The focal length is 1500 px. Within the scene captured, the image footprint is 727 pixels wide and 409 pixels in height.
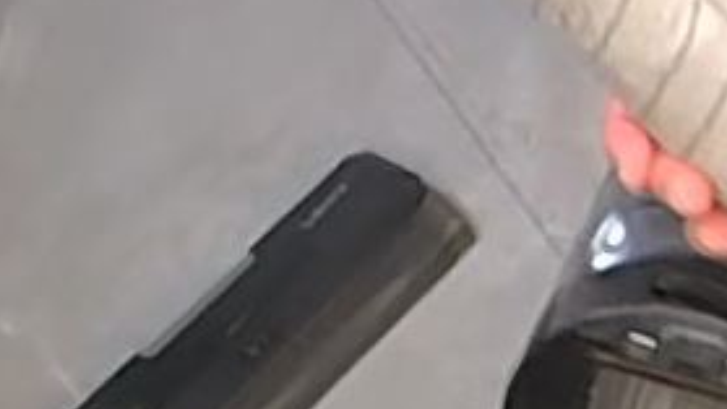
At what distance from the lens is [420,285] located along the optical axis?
0.780 metres

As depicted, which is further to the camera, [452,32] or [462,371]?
[452,32]

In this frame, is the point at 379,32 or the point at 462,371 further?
the point at 379,32

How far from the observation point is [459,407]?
29.75 inches

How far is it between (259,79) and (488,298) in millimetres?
182

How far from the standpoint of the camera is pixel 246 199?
0.806 m

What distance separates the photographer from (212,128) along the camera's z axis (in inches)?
32.57

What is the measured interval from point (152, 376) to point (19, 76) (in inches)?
7.79

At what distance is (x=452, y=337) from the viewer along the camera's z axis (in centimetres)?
77.6

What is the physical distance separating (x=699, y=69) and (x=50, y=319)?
0.477 m

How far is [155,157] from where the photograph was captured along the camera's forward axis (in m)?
0.817

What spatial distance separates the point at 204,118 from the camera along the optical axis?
831mm

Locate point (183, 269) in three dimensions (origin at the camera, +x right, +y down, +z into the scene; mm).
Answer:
(-94, 34, 788)

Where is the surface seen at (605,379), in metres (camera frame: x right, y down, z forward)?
(0.070, 0.050, 0.440)

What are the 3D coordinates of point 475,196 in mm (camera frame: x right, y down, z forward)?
(60, -4, 806)

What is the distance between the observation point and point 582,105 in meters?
0.819

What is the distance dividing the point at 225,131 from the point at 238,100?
21 mm

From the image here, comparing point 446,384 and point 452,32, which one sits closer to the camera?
point 446,384

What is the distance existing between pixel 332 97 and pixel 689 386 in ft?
1.456

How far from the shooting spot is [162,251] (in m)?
0.793

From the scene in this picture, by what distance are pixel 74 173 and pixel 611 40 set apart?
0.484 meters
